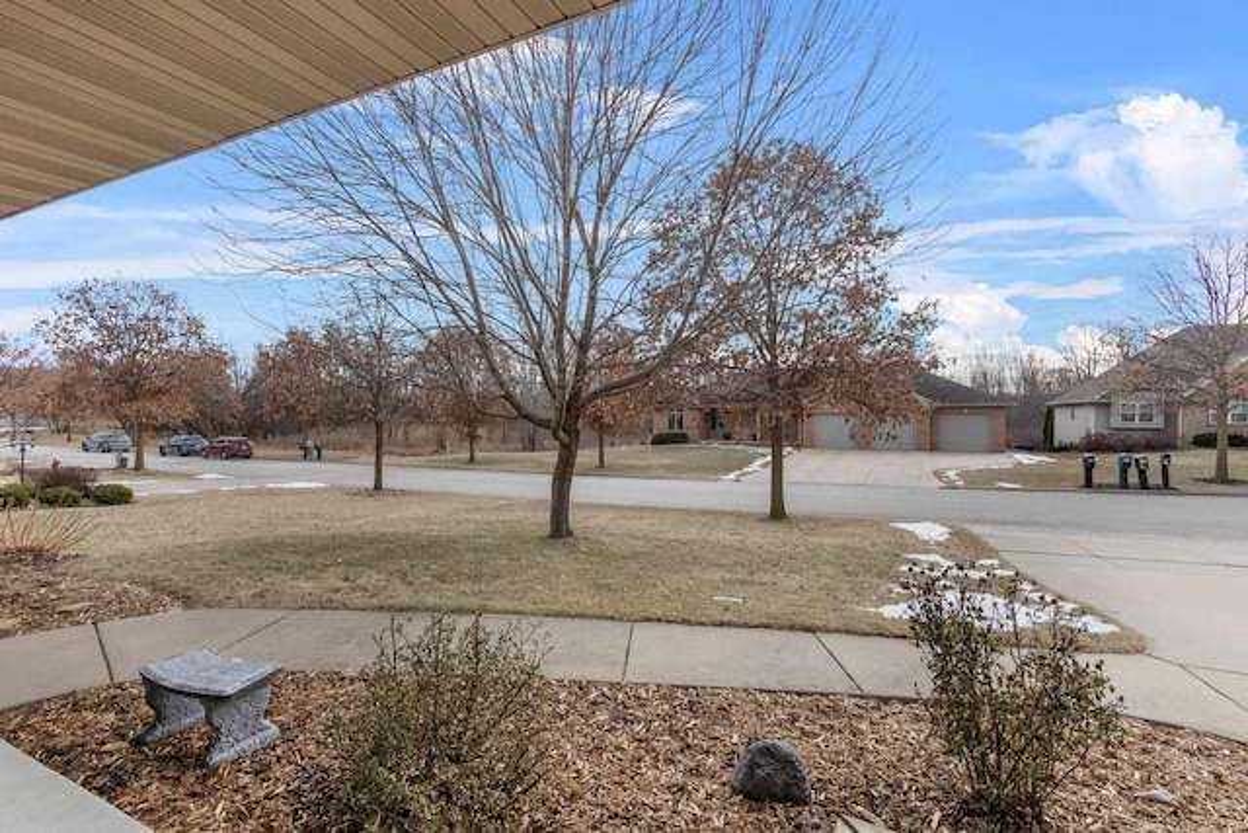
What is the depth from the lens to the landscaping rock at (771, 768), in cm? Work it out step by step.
Edge pixels: (732, 781), (810, 781)
Physical size across the line of sight ≈ 29.5 cm
Size in pixels = 810 - 732 = 78 px
Focal length ≈ 650 px
Distance from the camera = focal length × physical size / size in pixels = 650 × 29.5 / 78 = 245.8 cm
